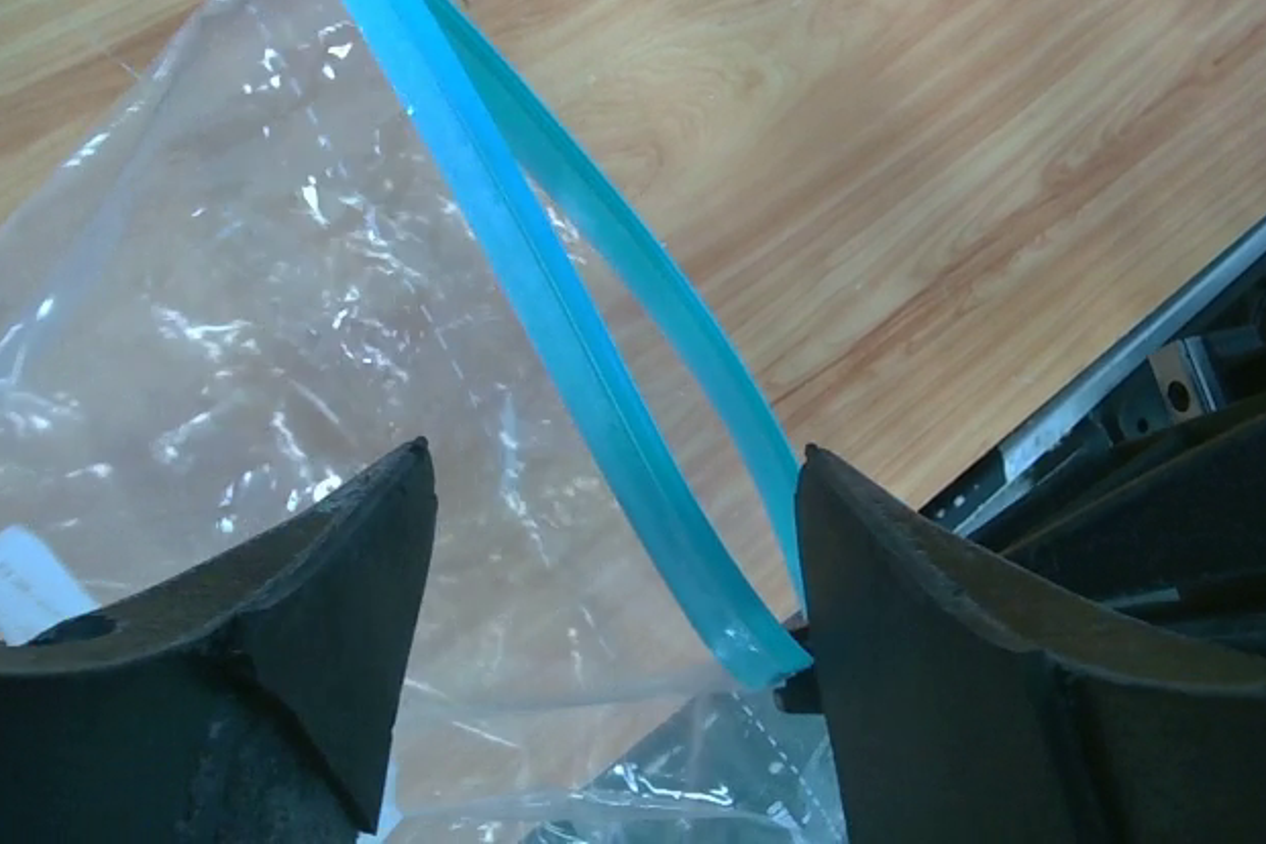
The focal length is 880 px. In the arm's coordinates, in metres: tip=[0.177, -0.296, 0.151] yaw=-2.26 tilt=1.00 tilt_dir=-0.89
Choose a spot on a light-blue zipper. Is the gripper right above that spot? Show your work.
Light-blue zipper: at (394, 3)
Spot straight below the gripper: (615, 466)
Error right in the image ≈ -0.038 m
Error up in the image ≈ 0.078 m
Image right, in the arm's axes = (cos(yaw), sin(yaw)) = (cos(-2.26), sin(-2.26)) = (-0.636, -0.772)
Image up, in the arm's axes = (-sin(yaw), cos(yaw)) = (0.772, -0.636)
Move = error right × image right + error up × image up = -0.038 × (-0.636, -0.772) + 0.078 × (0.772, -0.636) = (0.084, -0.020) m
Goal = tip + move = (0.177, -0.296) + (0.084, -0.020) = (0.261, -0.316) m
Distance to move = √(0.084² + (-0.020)²) = 0.086 m
Lined up (within 0.02 m)? 0.086 ≥ 0.02, so no
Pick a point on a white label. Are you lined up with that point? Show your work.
White label: at (11, 577)
Spot straight below the gripper: (615, 466)
Error right in the image ≈ -0.129 m
Error up in the image ≈ -0.037 m
Image right, in the arm's axes = (cos(yaw), sin(yaw)) = (cos(-2.26), sin(-2.26)) = (-0.636, -0.772)
Image up, in the arm's axes = (-sin(yaw), cos(yaw)) = (0.772, -0.636)
Move = error right × image right + error up × image up = -0.129 × (-0.636, -0.772) + (-0.037) × (0.772, -0.636) = (0.053, 0.123) m
Goal = tip + move = (0.177, -0.296) + (0.053, 0.123) = (0.230, -0.173) m
Distance to move = √(0.053² + 0.123²) = 0.134 m
Lined up (within 0.02 m)? 0.134 ≥ 0.02, so no
